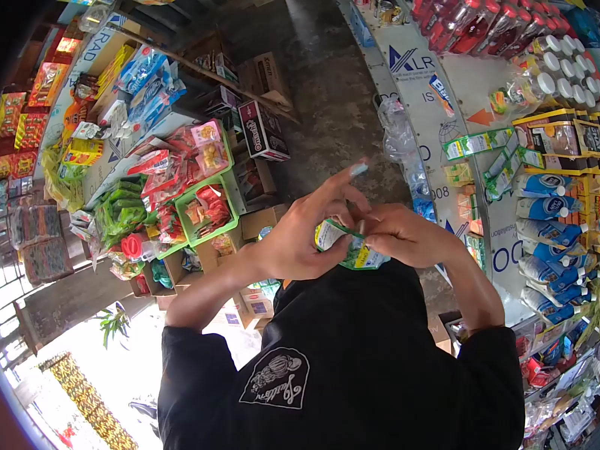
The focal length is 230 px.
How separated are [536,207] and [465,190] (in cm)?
48.1

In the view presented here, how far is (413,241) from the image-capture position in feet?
0.780

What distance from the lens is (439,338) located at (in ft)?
3.856

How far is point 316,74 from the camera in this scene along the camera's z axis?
1341 millimetres

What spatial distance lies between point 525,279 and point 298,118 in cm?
146.2

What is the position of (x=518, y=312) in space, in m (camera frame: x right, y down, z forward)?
(0.626, 0.258, 0.406)

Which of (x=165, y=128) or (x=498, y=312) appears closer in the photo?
(x=498, y=312)

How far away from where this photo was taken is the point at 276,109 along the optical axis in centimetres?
122.2

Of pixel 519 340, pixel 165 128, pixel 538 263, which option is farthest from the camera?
pixel 519 340

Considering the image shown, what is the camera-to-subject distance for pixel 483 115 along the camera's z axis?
14.35 inches

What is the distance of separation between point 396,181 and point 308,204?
1310 mm

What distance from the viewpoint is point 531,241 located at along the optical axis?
1.162 ft

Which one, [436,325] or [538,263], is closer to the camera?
[538,263]

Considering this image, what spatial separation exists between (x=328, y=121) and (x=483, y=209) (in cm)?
119.5

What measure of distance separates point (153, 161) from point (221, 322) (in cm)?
106.7

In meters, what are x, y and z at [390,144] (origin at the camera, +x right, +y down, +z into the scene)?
(0.468, -0.432, 1.099)

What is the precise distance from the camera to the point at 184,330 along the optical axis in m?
0.332

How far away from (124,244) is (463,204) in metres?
1.846

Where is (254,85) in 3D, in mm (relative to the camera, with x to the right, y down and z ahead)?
(-292, -819, 1165)

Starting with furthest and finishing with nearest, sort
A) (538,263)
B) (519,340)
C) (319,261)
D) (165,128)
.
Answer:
(519,340), (165,128), (538,263), (319,261)

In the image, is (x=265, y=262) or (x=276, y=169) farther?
(x=276, y=169)

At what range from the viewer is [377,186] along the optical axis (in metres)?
1.392

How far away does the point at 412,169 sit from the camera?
1172 millimetres
